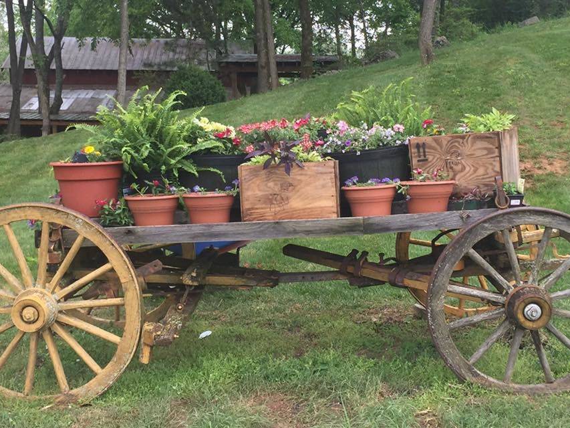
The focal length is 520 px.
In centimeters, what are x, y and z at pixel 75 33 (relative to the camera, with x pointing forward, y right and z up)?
(2645, -1065, 918)

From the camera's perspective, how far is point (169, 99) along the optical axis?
138 inches

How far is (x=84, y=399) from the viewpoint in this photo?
3199 millimetres

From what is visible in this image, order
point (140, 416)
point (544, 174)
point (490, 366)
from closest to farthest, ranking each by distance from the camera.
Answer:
point (140, 416)
point (490, 366)
point (544, 174)

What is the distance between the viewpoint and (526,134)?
10778 millimetres

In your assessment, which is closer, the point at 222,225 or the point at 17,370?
the point at 222,225

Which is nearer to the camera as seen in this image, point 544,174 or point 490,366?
point 490,366

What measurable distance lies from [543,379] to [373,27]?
1333 inches

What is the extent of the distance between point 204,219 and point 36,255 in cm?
496

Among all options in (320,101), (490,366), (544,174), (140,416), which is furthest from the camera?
(320,101)

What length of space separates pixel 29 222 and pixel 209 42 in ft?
75.2

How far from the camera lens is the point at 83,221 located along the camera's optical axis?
312cm

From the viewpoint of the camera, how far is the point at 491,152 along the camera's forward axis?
331 cm

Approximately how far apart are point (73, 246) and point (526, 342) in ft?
11.5

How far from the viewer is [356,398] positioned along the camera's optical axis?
128 inches

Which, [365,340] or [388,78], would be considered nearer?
[365,340]

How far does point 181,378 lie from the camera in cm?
363

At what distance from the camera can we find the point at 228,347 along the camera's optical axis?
425 centimetres

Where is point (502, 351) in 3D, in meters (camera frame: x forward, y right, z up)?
(4.02, 1.66, -1.05)

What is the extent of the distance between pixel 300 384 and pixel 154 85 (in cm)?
2266

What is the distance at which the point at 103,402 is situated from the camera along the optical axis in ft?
10.7

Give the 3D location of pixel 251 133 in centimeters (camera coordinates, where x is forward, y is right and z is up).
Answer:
(355, -23, 55)

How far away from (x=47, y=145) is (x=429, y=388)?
14421 millimetres
